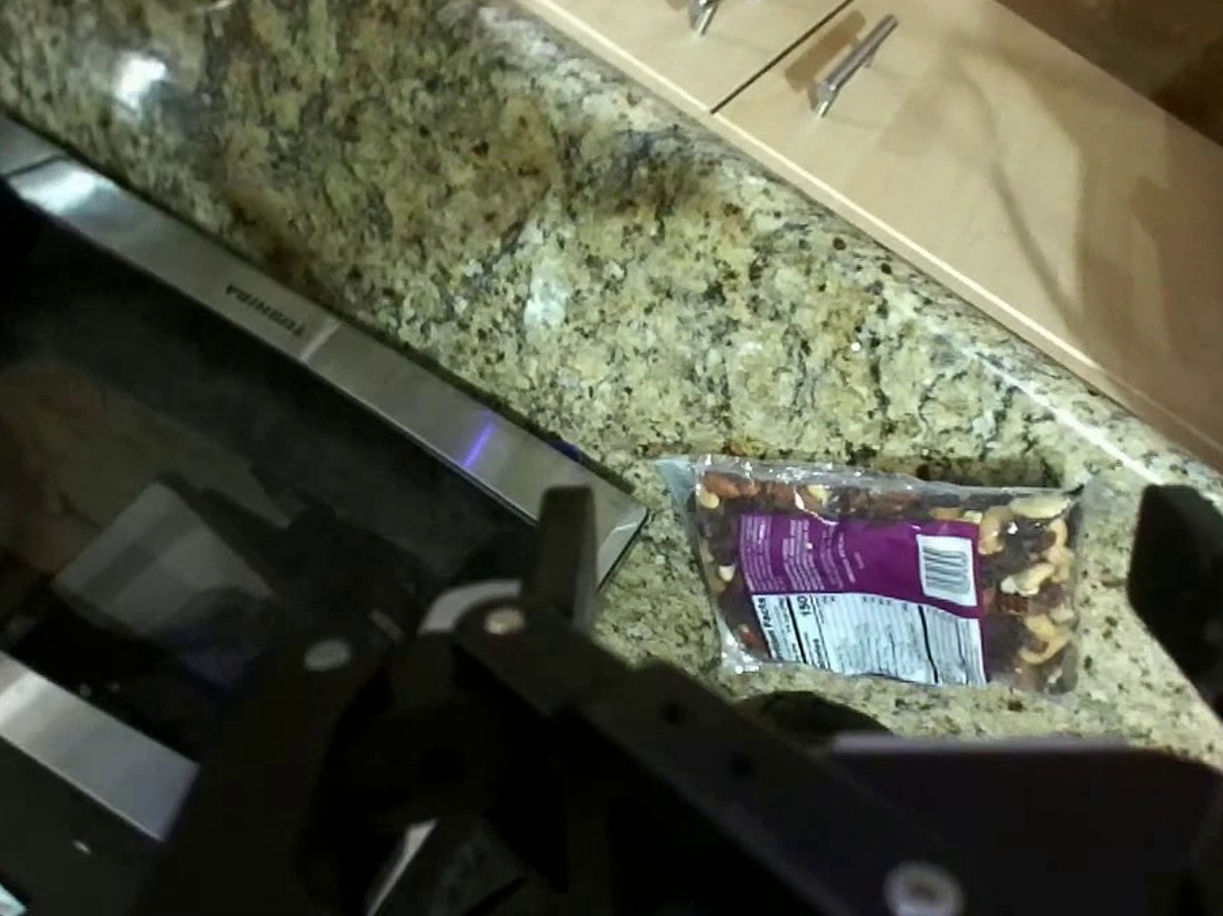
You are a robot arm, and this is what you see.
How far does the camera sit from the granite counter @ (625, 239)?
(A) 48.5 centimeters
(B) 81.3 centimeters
A
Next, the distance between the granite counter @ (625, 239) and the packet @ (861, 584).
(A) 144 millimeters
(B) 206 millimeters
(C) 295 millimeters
B
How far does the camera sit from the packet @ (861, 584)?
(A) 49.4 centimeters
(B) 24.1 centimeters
A
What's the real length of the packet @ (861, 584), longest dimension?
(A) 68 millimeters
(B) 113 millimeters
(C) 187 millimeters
C
